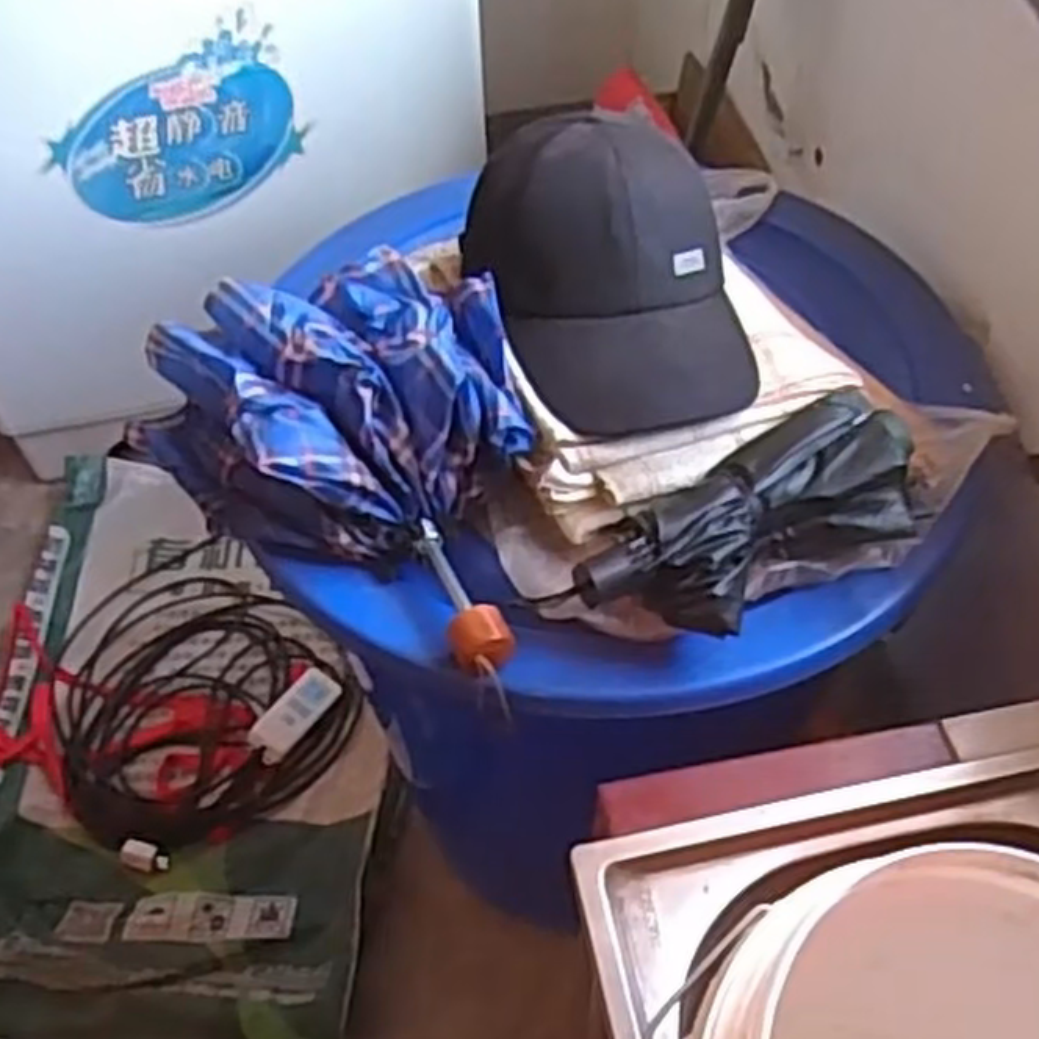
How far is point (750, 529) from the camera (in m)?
0.718
